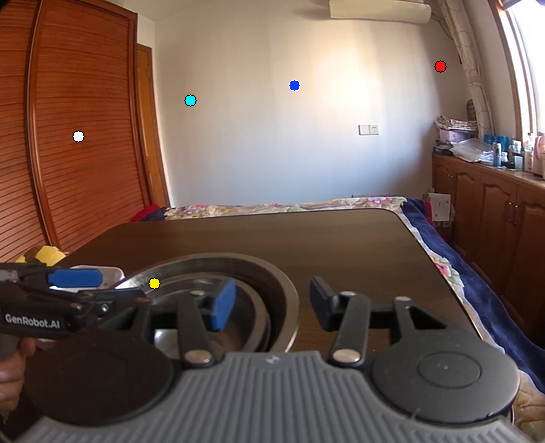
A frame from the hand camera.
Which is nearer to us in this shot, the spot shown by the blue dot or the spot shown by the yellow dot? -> the spot shown by the yellow dot
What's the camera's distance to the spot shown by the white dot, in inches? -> approx. 33.0 inches
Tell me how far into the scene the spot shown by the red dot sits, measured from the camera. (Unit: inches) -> approx. 59.5 inches
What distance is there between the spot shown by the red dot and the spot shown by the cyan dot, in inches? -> approx. 90.3 inches
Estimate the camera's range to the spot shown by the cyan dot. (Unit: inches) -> approx. 81.2 inches
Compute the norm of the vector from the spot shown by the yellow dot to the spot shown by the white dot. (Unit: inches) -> approx. 43.9 inches
